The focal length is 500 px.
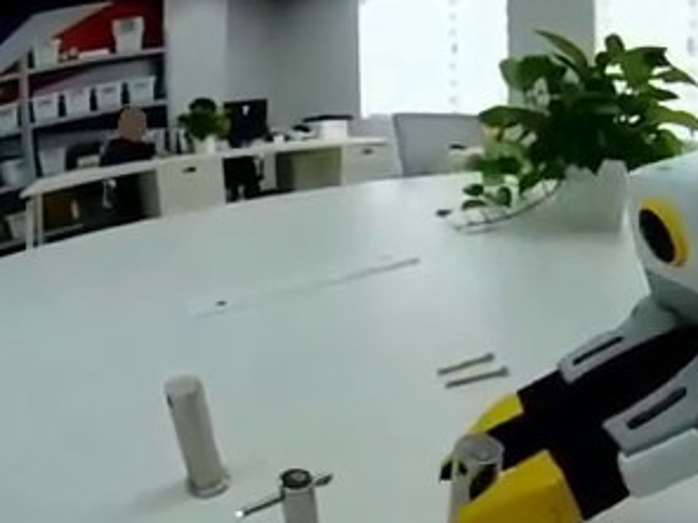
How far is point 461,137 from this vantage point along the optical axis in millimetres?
1880

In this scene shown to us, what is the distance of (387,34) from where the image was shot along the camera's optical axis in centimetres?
419.5

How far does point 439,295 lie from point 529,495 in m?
0.360

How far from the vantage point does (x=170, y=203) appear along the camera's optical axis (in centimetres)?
281.8

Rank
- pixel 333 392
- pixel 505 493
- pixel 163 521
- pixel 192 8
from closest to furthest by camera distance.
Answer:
pixel 505 493
pixel 163 521
pixel 333 392
pixel 192 8

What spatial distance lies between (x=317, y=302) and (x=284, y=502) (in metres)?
0.345

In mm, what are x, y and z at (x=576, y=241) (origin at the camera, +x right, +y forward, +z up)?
(361, 740, 42)

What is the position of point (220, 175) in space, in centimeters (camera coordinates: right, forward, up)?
(-76.7, 292.2, 53.4)

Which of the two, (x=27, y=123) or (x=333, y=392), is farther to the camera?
(x=27, y=123)

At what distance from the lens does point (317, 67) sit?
17.102ft

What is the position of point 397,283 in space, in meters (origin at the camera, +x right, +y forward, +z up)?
(0.054, 0.553, -0.024)

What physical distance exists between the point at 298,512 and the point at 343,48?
16.887ft

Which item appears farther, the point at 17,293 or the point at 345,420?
the point at 17,293

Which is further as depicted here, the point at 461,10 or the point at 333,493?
the point at 461,10

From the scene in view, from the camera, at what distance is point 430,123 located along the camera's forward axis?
1832 mm

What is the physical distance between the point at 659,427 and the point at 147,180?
3.280 m

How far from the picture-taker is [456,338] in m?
0.415

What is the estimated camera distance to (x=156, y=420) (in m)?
0.309

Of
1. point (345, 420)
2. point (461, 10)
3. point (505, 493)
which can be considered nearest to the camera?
point (505, 493)

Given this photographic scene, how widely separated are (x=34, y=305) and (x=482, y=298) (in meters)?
0.545

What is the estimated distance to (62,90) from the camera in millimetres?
4414

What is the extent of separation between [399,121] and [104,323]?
1497 mm

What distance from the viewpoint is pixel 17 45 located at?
167.96 inches
